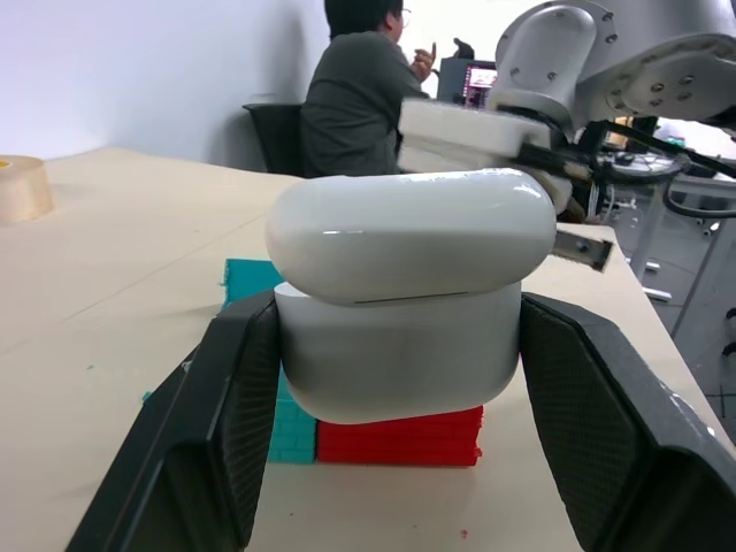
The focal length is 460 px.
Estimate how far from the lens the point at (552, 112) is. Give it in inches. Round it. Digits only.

8

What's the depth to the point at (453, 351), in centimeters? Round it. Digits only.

9

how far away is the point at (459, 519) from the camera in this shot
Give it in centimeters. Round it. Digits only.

18

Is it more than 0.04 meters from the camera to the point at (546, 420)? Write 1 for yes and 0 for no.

1

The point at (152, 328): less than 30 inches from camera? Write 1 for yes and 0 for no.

1

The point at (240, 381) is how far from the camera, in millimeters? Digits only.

67

